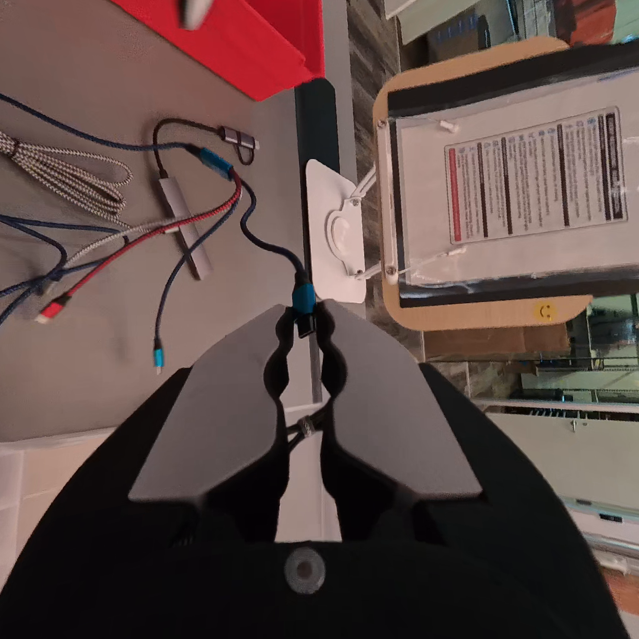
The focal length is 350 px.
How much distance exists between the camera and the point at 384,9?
287.5 cm

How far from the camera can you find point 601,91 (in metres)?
0.403

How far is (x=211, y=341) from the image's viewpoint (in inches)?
15.16

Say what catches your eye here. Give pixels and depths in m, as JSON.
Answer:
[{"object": "grey table", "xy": [83, 48], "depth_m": 0.305}, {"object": "blue-sleeved plug", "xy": [303, 301], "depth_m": 0.137}]

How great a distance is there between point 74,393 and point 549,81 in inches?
23.32

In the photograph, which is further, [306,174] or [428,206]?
[306,174]

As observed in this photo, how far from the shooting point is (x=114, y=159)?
0.301 metres

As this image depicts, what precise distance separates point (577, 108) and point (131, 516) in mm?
550

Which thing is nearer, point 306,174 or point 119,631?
point 119,631

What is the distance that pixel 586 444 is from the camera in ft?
12.069

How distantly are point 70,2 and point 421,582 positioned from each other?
0.458 m

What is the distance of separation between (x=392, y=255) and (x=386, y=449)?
39.7 cm

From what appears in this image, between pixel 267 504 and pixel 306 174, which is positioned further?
pixel 306 174

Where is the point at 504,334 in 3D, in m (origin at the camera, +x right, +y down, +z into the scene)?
(1.324, 0.114, 2.528)

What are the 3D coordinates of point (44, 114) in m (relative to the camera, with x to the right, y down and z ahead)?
(-0.202, -0.149, 0.253)

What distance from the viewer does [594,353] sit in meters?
4.643

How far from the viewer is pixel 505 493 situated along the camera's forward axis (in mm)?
64

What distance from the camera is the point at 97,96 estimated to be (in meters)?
0.310
